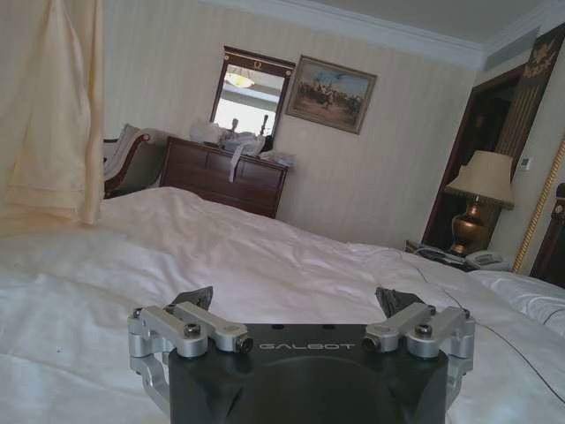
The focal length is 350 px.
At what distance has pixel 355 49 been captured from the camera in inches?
137.65

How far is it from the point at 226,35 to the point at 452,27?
7.222ft

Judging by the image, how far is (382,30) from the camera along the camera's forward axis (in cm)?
345.1

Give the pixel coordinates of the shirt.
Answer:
(53, 116)

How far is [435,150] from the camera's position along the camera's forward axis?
357.4 centimetres

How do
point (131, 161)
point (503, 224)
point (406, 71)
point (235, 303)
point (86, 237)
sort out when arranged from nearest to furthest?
point (235, 303)
point (86, 237)
point (503, 224)
point (131, 161)
point (406, 71)

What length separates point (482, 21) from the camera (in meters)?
2.960

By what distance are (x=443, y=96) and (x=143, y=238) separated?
3.515 m

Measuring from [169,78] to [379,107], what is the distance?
88.17 inches

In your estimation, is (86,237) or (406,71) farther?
(406,71)

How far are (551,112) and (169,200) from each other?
239.8 cm

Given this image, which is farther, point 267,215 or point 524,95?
point 267,215

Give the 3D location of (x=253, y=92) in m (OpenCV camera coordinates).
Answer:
(-0.253, -1.272, 3.585)

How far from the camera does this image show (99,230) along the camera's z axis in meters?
0.900

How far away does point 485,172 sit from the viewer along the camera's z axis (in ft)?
7.275

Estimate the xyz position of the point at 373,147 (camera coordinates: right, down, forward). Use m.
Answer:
(1.004, -0.700, 3.620)

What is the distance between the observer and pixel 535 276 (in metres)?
1.860

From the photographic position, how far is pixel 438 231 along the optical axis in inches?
138.68
